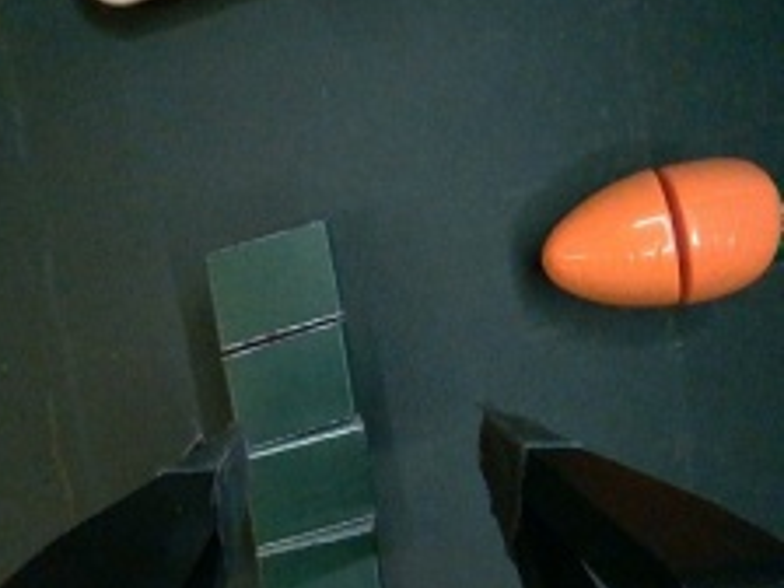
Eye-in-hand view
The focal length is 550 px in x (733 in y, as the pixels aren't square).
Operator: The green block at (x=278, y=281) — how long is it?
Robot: approximately 3.3 centimeters
